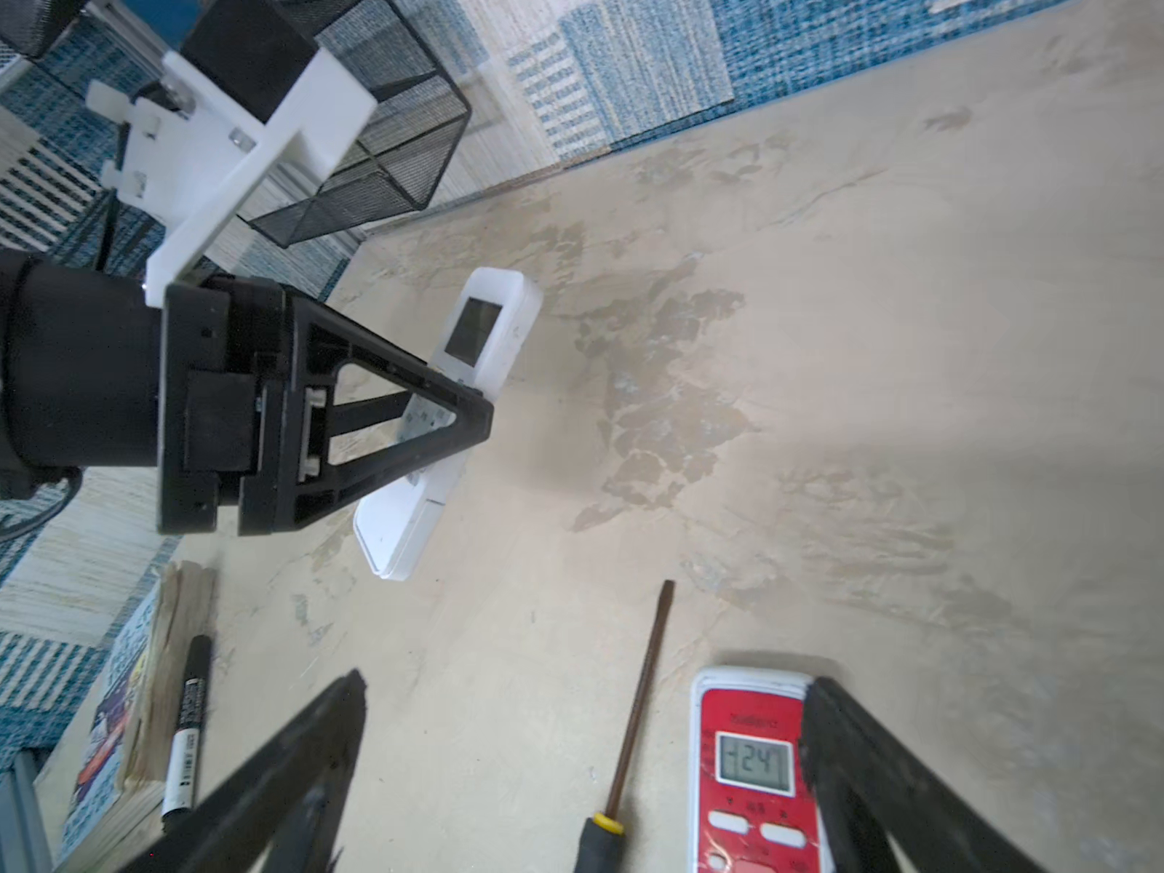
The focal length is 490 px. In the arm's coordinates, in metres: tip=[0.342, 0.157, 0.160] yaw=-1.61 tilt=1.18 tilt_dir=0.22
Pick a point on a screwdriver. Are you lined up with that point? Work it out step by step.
Screwdriver: at (603, 831)
Where the gripper would land if lowered vertically: (757, 762)
Offset right in the image ≈ -0.067 m
Offset up in the image ≈ -0.019 m
Image right, in the arm's axes = (cos(yaw), sin(yaw)) = (cos(-1.61), sin(-1.61)) = (-0.039, -0.999)
Image up, in the arm's axes = (-sin(yaw), cos(yaw)) = (0.999, -0.039)
Move = offset right × image right + offset up × image up = -0.067 × (-0.039, -0.999) + (-0.019) × (0.999, -0.039) = (-0.016, 0.068) m
Goal = tip + move = (0.342, 0.157) + (-0.016, 0.068) = (0.326, 0.225) m
Distance to move = √((-0.016)² + 0.068²) = 0.070 m
Lined up (within 0.02 m)? 0.070 ≥ 0.02, so no
